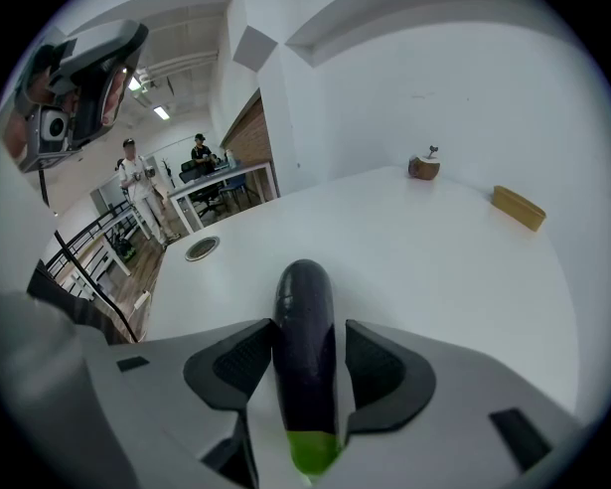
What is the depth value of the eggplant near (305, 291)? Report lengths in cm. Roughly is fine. approximately 10 cm
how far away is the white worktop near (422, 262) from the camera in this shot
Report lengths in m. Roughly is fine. approximately 0.15 m
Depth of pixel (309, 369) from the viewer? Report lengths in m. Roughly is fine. approximately 0.08 m
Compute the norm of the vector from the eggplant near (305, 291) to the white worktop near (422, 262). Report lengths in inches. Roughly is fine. approximately 6 in
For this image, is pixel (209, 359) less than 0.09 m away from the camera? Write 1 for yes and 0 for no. 1
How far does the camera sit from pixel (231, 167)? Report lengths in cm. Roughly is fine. approximately 167 cm
